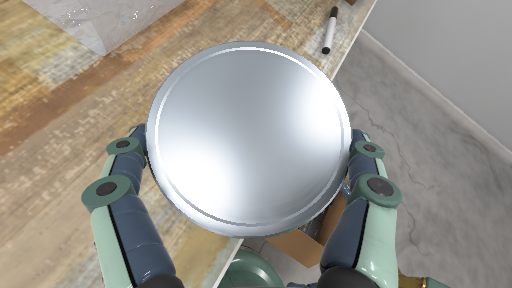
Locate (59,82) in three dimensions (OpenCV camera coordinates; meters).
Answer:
(-0.243, -0.076, 0.241)

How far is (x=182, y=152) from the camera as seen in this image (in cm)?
7.9

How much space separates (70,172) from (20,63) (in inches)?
5.91

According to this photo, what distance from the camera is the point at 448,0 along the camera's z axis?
1.264m

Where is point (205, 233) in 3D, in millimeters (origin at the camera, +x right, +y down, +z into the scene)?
(-62, 110, 241)

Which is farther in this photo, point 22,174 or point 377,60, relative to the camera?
point 377,60

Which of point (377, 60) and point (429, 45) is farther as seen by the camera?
point (377, 60)

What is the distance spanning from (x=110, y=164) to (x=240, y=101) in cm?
5.3

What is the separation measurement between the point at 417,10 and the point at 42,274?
2086mm

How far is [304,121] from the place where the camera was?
0.286 feet

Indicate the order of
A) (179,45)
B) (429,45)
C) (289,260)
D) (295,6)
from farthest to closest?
(429,45)
(289,260)
(295,6)
(179,45)

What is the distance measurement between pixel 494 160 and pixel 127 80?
2874 millimetres

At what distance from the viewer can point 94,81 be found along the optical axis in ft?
0.833

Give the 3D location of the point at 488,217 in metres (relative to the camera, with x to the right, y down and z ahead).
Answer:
(1.860, 0.588, 1.563)

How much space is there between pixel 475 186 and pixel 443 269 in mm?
839

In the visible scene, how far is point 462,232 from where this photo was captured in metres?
1.427

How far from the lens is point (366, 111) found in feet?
4.908

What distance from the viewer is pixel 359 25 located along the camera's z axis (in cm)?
47.3

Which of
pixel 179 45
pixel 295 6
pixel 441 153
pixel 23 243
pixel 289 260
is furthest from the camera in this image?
pixel 441 153

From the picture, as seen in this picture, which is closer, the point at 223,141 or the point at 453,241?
the point at 223,141

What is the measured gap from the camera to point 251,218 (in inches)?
2.94

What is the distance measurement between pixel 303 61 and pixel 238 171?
61mm

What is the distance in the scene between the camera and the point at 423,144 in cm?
158.5
